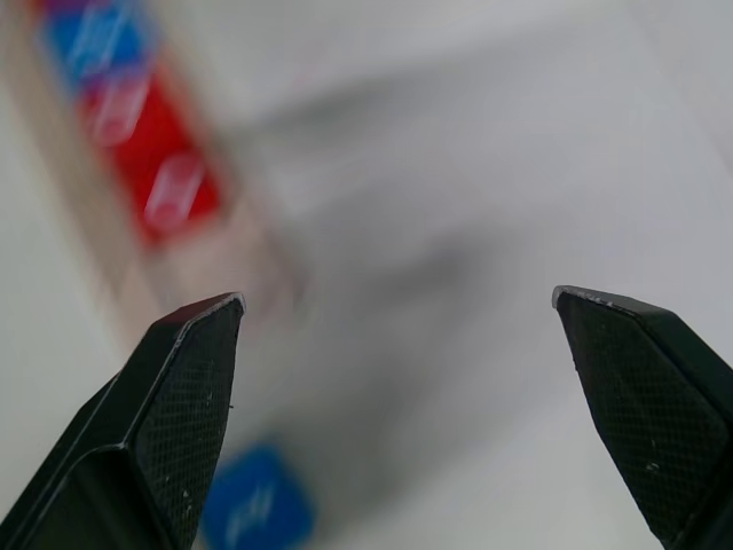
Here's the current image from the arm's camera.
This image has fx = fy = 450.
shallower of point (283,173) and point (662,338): point (662,338)
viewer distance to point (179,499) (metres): 0.067
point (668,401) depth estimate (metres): 0.067
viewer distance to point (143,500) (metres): 0.061
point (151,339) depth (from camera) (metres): 0.070
